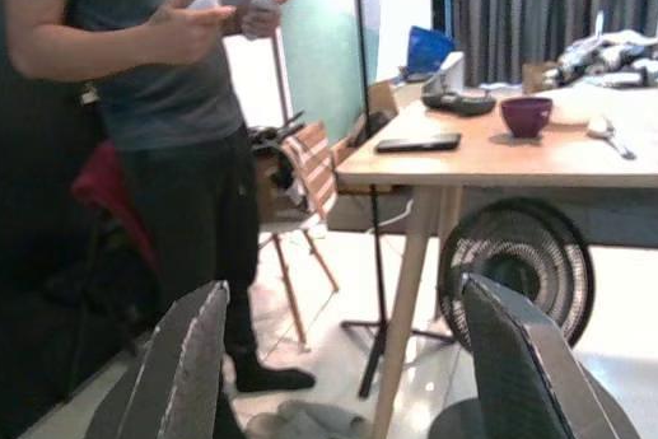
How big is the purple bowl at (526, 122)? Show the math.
Actual size ≈ 7.3 cm
Edge pixels: (526, 97), (526, 138)
Size in the image = 138 - 97 = 41 px
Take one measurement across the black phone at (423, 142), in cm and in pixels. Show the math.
Actual size ≈ 15.5 cm
Edge pixels: (375, 147), (459, 140)
Size in the image = sqrt((459 - 375)^2 + (147 - 140)^2) = 84 px
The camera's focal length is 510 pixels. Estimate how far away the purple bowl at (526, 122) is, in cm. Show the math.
Distance = focal length * actual size / size in the image = 510 * 7.3 / 41 = 90.8 cm
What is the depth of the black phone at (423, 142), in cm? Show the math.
Distance = focal length * actual size / size in the image = 510 * 15.5 / 84 = 94.1 cm
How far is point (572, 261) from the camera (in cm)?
95.0
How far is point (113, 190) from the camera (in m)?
1.033
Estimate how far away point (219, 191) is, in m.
1.069
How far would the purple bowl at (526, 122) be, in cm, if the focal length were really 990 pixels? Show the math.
Distance = focal length * actual size / size in the image = 990 * 7.3 / 41 = 176.3 cm
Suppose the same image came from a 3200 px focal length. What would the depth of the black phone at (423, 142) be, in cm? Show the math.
Distance = focal length * actual size / size in the image = 3200 * 15.5 / 84 = 590.5 cm
